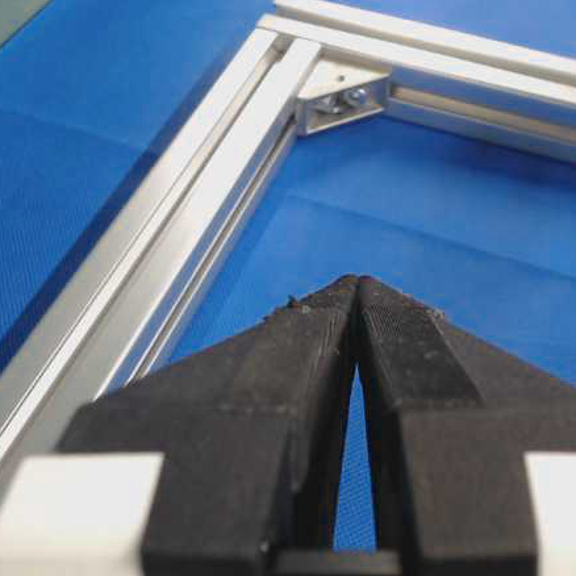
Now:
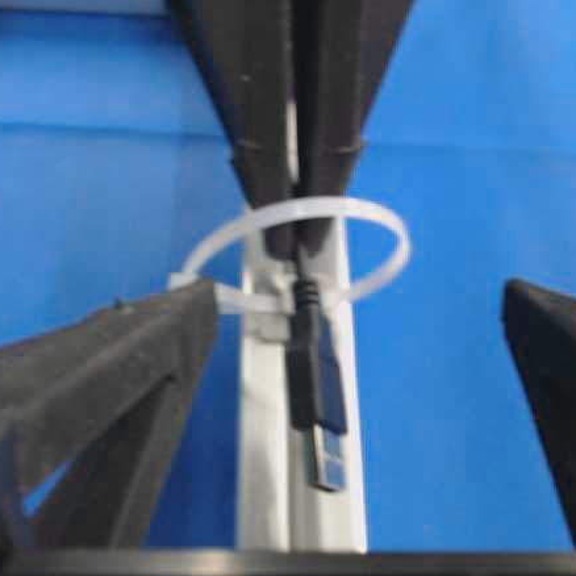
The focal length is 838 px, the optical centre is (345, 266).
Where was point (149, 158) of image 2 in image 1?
out of view
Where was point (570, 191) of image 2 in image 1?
out of view
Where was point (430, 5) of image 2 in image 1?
out of view
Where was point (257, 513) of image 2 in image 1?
out of view
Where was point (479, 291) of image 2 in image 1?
out of view
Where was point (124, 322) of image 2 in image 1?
on the gripper
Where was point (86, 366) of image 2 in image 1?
on the gripper
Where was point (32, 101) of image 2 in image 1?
out of view
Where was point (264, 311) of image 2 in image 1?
out of view
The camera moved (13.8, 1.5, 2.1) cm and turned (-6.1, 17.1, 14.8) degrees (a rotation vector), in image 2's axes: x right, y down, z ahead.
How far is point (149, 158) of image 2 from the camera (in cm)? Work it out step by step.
Match in image 1: out of view, so can't triangulate
Estimated depth ≈ 28.8 cm
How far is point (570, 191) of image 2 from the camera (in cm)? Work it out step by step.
Match in image 1: out of view, so can't triangulate
Estimated depth ≈ 30.3 cm
